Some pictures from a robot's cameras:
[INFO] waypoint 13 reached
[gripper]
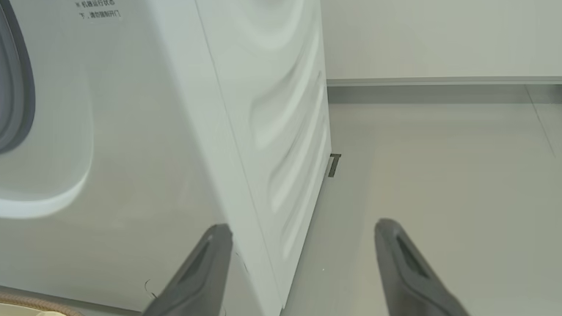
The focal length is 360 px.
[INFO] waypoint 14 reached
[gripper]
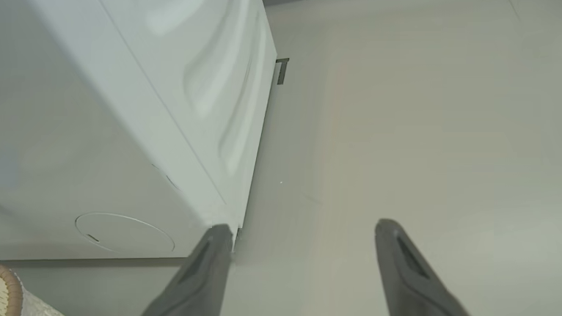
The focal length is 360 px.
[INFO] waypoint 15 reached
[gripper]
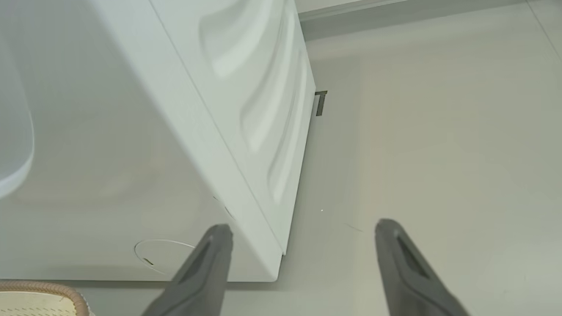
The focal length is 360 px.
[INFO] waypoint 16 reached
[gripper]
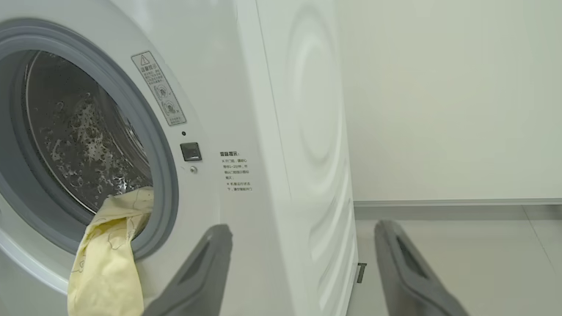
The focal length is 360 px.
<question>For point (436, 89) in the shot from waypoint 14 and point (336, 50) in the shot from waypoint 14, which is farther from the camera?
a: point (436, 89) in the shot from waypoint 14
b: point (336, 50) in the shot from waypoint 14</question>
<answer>b</answer>
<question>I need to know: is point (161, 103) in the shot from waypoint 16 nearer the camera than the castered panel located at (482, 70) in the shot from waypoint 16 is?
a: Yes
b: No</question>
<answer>a</answer>
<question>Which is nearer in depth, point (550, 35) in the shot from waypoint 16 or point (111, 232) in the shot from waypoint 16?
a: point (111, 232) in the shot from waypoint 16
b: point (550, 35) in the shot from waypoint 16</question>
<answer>a</answer>
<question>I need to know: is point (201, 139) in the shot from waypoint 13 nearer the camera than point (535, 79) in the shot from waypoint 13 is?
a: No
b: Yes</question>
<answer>b</answer>
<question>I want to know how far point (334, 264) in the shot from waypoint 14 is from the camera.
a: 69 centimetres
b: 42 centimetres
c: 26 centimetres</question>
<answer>b</answer>
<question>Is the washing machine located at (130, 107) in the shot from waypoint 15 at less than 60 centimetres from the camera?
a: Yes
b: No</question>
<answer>a</answer>
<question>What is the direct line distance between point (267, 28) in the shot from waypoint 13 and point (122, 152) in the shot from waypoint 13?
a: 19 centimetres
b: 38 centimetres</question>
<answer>a</answer>
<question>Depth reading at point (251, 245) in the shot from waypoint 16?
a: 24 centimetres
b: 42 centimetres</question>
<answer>b</answer>
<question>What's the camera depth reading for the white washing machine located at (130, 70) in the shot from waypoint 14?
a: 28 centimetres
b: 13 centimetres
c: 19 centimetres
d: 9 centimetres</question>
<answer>a</answer>
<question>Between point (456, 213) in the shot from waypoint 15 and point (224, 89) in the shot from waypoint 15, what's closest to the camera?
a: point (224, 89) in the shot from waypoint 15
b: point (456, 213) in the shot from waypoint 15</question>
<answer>a</answer>
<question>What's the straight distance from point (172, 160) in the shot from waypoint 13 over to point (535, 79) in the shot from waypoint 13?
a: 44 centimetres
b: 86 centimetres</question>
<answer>b</answer>
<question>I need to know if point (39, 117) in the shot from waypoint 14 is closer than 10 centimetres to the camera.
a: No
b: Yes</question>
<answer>a</answer>
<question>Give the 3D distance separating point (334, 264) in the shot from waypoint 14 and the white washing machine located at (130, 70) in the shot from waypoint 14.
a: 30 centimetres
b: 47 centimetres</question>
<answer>a</answer>
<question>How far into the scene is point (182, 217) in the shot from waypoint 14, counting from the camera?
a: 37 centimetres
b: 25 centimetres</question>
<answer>a</answer>
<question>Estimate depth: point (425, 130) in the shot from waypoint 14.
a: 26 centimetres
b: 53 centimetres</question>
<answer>b</answer>
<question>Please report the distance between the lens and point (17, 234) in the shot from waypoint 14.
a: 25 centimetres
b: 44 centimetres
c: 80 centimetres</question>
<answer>b</answer>
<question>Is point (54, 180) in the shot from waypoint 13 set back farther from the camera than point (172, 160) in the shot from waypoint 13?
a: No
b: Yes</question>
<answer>b</answer>
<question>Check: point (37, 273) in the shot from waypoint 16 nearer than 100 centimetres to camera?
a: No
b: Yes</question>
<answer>b</answer>
